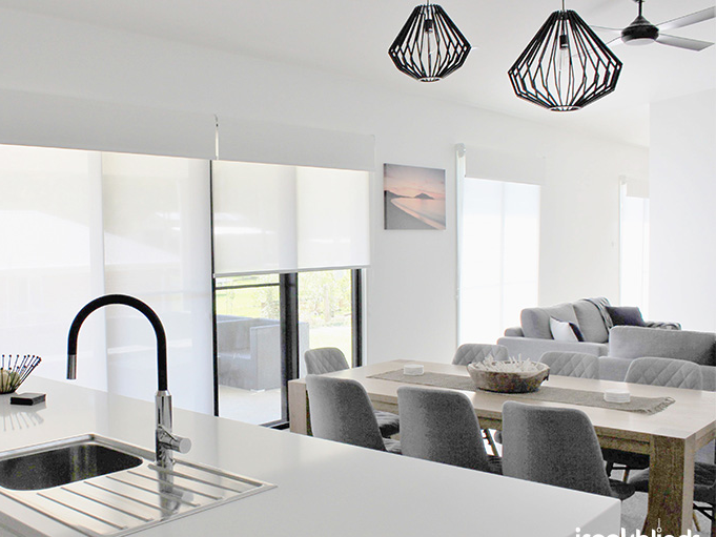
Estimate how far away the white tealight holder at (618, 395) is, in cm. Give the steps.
Edges: (603, 396), (630, 397)
Actual size ≈ 12.9 cm
Apparent size = sqrt((630 - 603)^2 + (397 - 396)^2) = 27 px
Focal length ≈ 720 px
Depth = focal length * actual size / apparent size = 720 * 12.9 / 27 = 344.0 cm
